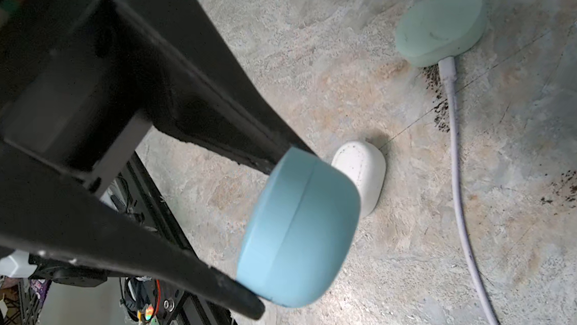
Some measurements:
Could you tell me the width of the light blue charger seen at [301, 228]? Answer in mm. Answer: About 26 mm.
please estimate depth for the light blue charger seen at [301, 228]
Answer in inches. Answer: About 3.4 in.
